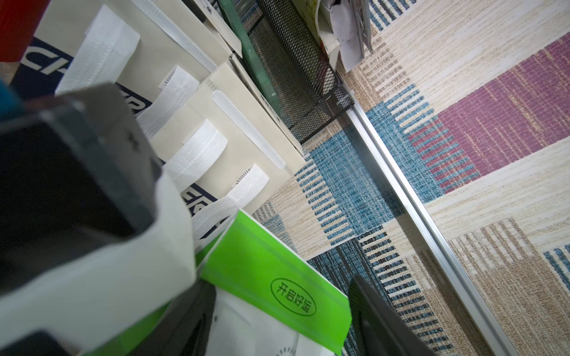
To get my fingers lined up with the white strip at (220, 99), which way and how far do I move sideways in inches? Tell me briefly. About 2.0 inches left, I think.
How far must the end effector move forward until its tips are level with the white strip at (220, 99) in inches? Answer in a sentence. It's 4.3 inches.
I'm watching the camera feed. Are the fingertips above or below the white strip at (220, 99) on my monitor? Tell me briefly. In the image, the fingertips are below the white strip at (220, 99).
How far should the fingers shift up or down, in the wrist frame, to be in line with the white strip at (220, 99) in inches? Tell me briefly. Target offset 2.6 inches up.
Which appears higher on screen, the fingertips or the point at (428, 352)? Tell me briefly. In the picture, the fingertips appear higher than the point at (428, 352).
